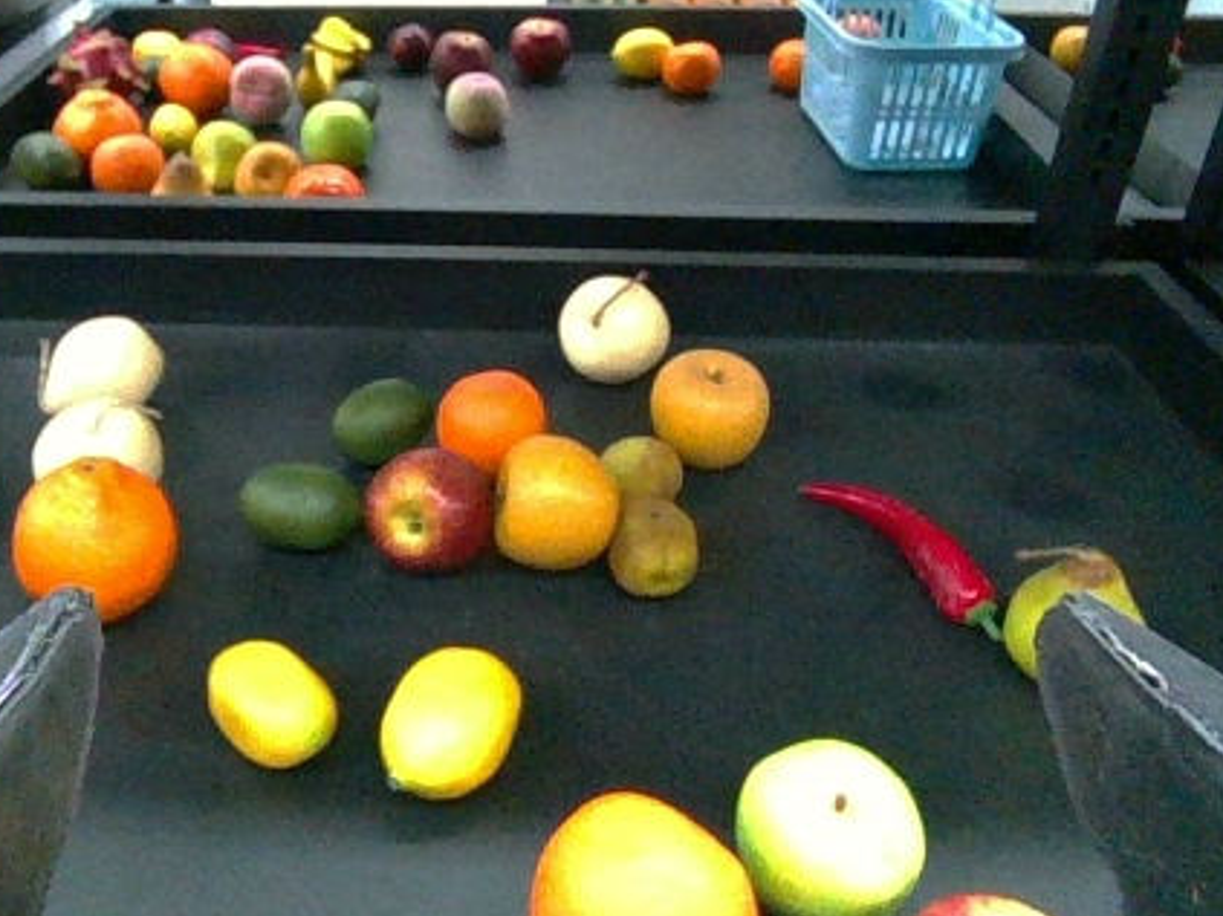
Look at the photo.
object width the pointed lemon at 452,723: 6.8 cm.
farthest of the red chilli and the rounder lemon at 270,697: The red chilli.
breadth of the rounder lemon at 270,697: 7.7 cm.
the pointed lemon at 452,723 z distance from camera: 57.8 cm.
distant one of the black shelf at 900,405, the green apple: The black shelf.
